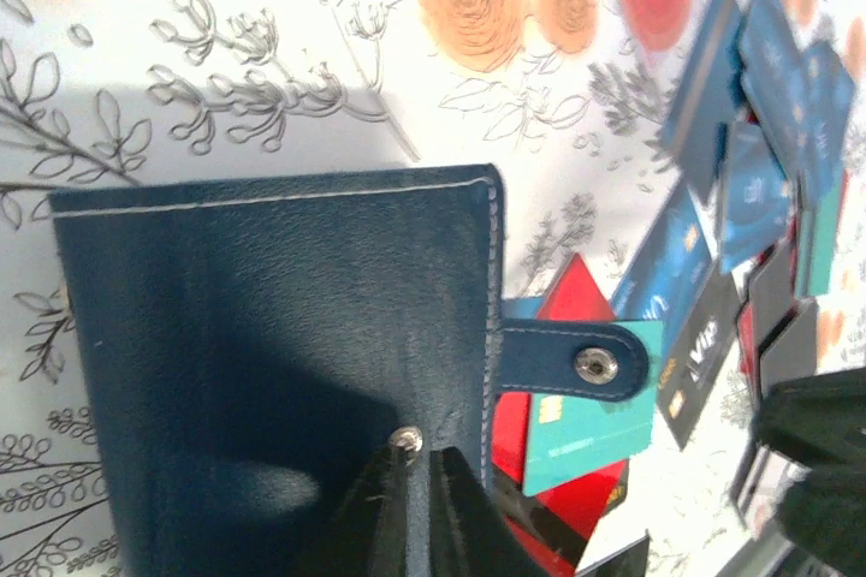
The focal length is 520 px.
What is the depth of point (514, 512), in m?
0.163
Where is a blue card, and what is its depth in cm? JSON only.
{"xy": [757, 210], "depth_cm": 25.7}
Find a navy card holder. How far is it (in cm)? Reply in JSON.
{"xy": [285, 299], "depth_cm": 8.0}
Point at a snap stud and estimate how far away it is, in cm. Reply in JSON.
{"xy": [597, 367], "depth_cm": 13.0}
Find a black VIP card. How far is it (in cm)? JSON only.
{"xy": [703, 343], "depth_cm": 24.2}
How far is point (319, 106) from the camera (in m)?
0.109
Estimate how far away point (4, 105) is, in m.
0.077
